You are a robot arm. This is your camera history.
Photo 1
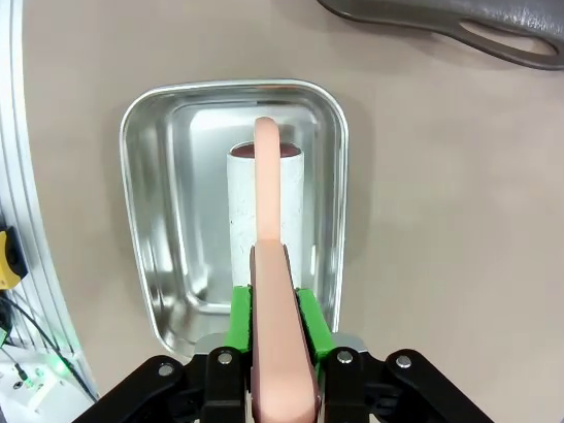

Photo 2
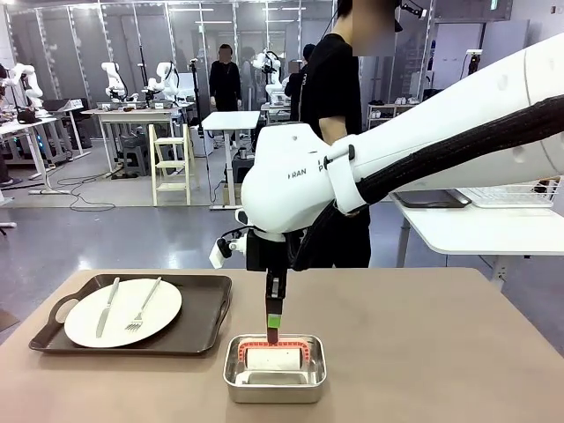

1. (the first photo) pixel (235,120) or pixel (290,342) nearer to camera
Should be pixel (290,342).
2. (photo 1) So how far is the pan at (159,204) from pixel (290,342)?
Roughly 17 cm in a straight line.
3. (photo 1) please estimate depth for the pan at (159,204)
Roughly 25 cm.
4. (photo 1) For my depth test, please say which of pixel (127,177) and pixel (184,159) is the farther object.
It's pixel (184,159).
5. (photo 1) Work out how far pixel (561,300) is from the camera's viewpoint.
That's 28 cm.
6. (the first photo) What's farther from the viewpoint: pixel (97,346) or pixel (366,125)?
Pixel (97,346), I'd say.
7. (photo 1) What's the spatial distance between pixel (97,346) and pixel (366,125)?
About 31 cm.
